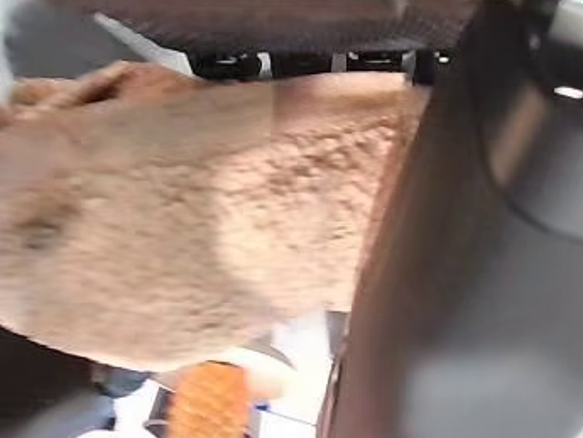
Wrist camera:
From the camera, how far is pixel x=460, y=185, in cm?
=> 6.0
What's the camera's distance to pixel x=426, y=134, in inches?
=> 2.6
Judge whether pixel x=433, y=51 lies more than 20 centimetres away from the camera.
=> No.
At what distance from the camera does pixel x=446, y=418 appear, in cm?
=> 7.7
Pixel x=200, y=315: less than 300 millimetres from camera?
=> Yes.
